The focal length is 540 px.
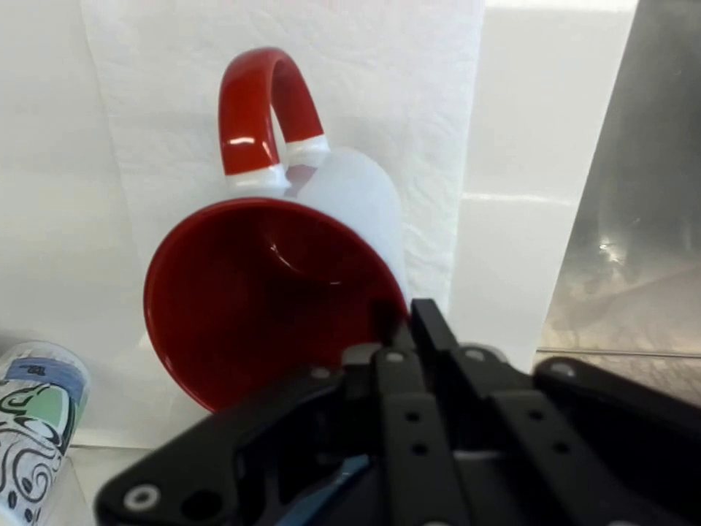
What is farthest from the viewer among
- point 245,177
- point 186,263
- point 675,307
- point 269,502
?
point 675,307

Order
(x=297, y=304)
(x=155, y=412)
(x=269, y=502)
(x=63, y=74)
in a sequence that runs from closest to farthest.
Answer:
(x=269, y=502) → (x=297, y=304) → (x=63, y=74) → (x=155, y=412)

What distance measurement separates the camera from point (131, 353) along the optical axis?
349 mm

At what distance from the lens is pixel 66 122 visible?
0.897 feet

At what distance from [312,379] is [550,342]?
505 mm

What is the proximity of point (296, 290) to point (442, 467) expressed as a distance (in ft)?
0.54

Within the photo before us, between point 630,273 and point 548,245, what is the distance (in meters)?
0.26

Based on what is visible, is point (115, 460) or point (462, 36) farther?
point (115, 460)

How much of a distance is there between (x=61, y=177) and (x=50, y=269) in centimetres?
6.4

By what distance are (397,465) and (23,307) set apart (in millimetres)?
329

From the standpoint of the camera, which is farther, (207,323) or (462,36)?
(462,36)

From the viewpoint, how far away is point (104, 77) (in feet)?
0.86

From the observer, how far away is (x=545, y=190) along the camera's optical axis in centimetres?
28.8

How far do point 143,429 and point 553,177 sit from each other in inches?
12.72

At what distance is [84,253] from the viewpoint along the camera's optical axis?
1.019ft

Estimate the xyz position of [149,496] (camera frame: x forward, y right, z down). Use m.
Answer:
(0.082, -0.032, 0.037)

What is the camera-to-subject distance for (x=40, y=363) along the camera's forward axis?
327 mm

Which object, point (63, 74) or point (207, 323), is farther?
point (63, 74)

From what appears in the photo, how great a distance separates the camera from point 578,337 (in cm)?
56.5

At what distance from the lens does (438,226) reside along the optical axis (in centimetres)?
29.8

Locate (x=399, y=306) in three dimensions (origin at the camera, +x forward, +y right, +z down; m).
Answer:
(0.156, 0.014, 0.013)

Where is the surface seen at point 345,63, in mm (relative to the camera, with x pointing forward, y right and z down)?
(258, -3, -95)

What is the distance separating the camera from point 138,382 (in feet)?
1.19
